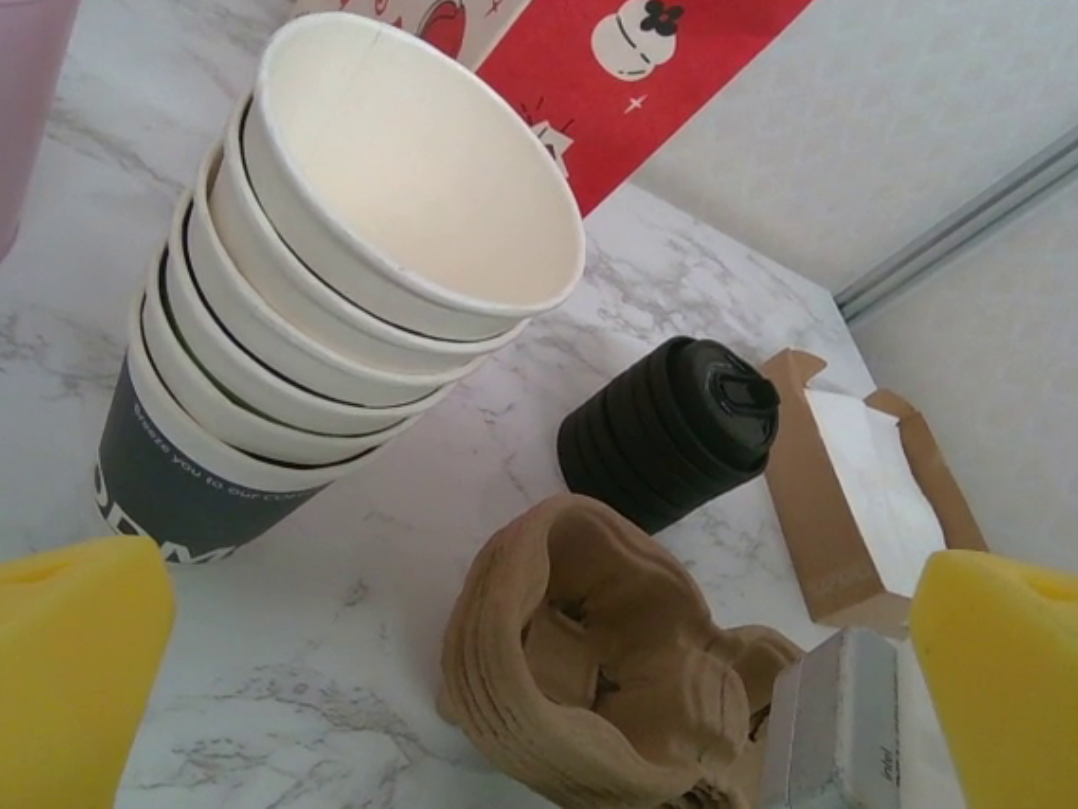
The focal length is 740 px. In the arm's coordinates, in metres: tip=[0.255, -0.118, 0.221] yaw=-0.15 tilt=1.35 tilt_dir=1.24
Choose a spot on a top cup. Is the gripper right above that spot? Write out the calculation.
Top cup: pixel (400, 179)
Going straight down, the gripper lands: below the image
Error right in the image ≈ -0.015 m
Error up in the image ≈ 0.139 m
Image right, in the arm's axes = (cos(yaw), sin(yaw)) = (cos(-0.15), sin(-0.15)) = (0.989, -0.149)
Image up, in the arm's axes = (-sin(yaw), cos(yaw)) = (0.149, 0.989)
Move = error right * image right + error up * image up = -0.015 * (0.989, -0.149) + 0.139 * (0.149, 0.989) = (0.006, 0.140) m
New position = tip + move = (0.255, -0.118) + (0.006, 0.140) = (0.261, 0.022) m
Distance to move = sqrt(0.006^2 + 0.140^2) = 0.140 m
Lined up (within 0.02 m)? 0.140 >= 0.02, so no
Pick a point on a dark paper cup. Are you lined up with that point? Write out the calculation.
Dark paper cup: pixel (173, 485)
Going straight down, the gripper lands: below the image
Error right in the image ≈ -0.030 m
Error up in the image ≈ 0.076 m
Image right, in the arm's axes = (cos(yaw), sin(yaw)) = (cos(-0.15), sin(-0.15)) = (0.989, -0.149)
Image up, in the arm's axes = (-sin(yaw), cos(yaw)) = (0.149, 0.989)
Move = error right * image right + error up * image up = -0.030 * (0.989, -0.149) + 0.076 * (0.149, 0.989) = (-0.018, 0.080) m
New position = tip + move = (0.255, -0.118) + (-0.018, 0.080) = (0.237, -0.038) m
Distance to move = sqrt((-0.018)^2 + 0.080^2) = 0.082 m
Lined up (within 0.02 m)? 0.082 >= 0.02, so no
